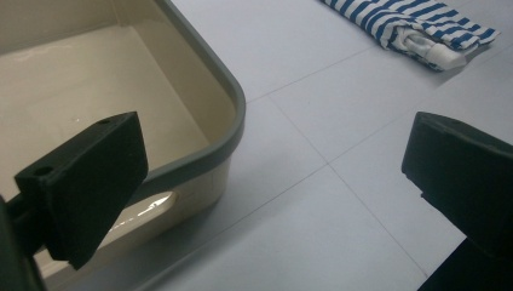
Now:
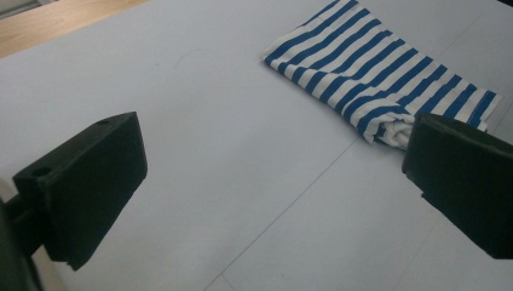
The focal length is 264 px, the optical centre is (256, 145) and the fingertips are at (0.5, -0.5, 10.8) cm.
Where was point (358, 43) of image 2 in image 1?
out of view
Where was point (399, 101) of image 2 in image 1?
[411, 17]
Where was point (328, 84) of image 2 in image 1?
[357, 5]
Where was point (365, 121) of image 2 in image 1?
[383, 27]
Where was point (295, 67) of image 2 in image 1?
out of view
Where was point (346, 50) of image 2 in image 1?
out of view
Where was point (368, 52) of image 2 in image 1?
out of view
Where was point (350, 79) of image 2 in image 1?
[373, 3]
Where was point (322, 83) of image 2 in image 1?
[353, 4]
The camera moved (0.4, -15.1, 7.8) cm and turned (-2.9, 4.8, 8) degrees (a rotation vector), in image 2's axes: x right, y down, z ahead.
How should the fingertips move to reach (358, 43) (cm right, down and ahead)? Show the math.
Match in image 1: out of view, so can't triangulate
Depth by eye ≈ 29.6 cm
Right of the camera ≈ 11.6 cm
Down from the camera ≈ -11.6 cm
Offset = (right, down, depth) − fingertips = (11.6, -11.6, 29.6) − (0.5, -0.5, 10.8) = (11.1, -11.1, 18.8) cm
Would closing now pinch that exact spot? no
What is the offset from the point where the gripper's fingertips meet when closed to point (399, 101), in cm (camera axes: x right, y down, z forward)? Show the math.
Match in image 1: (411, 17)
Lens distortion: small
Corrected for the turn = (411, 17) rotated by (2.9, -4.8, -8) degrees = (367, -13)
Disparity in y = -13 − 101 = -114 px
Pixels from centre = -13 − 145 = -158 px
Depth = (focal length × move down − pixels from centre × move ahead) / disparity = (264 × (-15.1) − (-158) × 7.8) / (-114) = (-3986.4 − (-1232.4)) / (-114) = -2754 / (-114) = 24.2 cm
Right of the camera ≈ 13.3 cm
Down from the camera ≈ -4.1 cm
Offset = (right, down, depth) − fingertips = (13.3, -4.1, 24.2) − (0.5, -0.5, 10.8) = (12.8, -3.6, 13.4) cm
Would closing now pinch that exact spot? no
